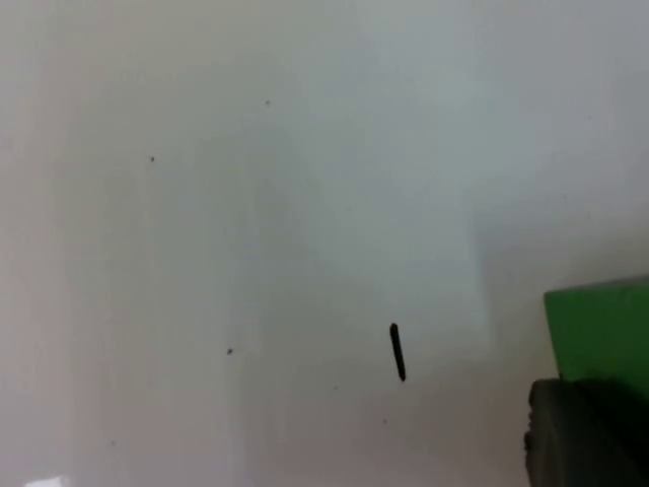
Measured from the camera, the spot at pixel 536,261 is 6 inches away.
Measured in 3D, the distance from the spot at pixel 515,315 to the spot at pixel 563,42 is 3 inches.
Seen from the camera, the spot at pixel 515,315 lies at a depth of 6 inches.
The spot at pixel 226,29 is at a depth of 6 inches.
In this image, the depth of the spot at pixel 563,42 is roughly 6 inches.
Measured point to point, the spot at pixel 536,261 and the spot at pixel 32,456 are 5 inches apart.
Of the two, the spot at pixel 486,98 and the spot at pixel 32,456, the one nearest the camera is the spot at pixel 32,456.
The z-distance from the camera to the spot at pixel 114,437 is 5 inches.
